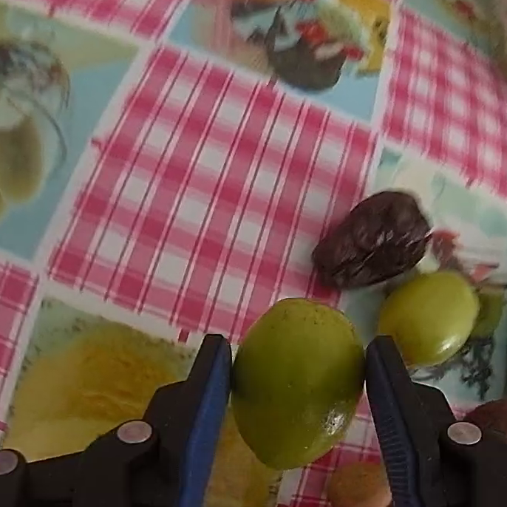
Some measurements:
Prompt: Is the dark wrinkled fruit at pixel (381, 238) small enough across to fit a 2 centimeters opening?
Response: No.

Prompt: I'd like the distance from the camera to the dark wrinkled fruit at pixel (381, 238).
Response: Approx. 18.7 centimeters.

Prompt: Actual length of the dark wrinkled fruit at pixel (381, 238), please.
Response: Approx. 5.2 centimeters.

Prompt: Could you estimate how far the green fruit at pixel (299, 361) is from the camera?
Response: Approx. 10.7 centimeters.

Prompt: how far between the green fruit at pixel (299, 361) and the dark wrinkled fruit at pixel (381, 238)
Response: Approx. 9.2 centimeters.

